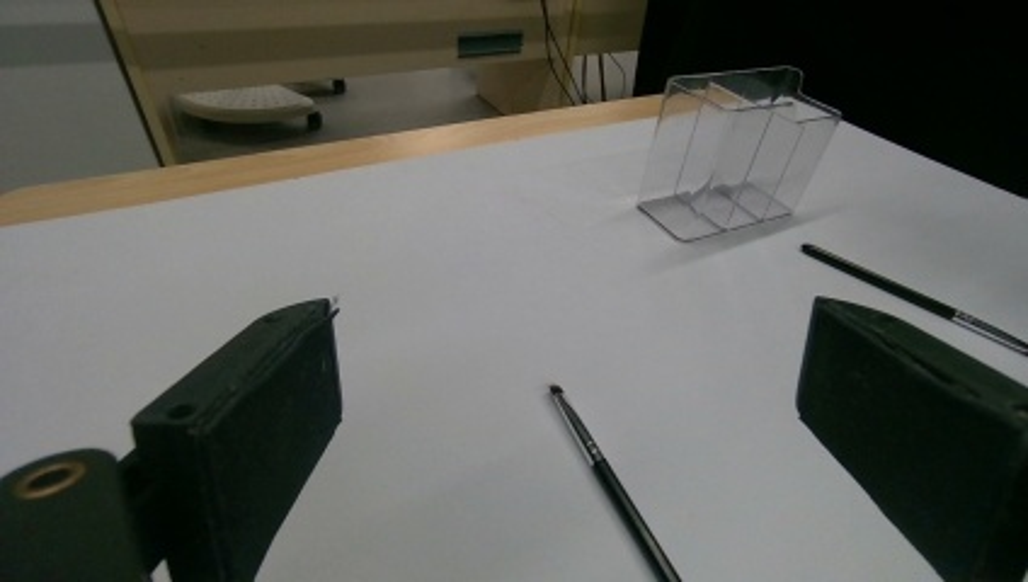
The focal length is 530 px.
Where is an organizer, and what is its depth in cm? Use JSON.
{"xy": [743, 129], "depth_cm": 33.3}
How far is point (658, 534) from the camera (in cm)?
21.5
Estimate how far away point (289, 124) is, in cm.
182.3
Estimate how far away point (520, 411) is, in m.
0.257
